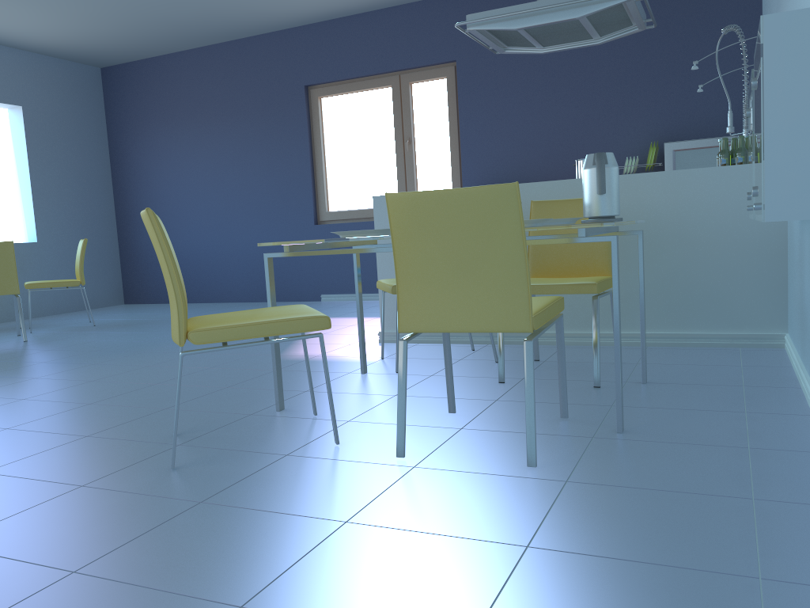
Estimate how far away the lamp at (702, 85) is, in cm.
433.2
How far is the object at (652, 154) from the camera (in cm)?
510.3
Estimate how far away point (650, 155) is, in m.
5.083
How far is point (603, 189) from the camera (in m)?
2.234
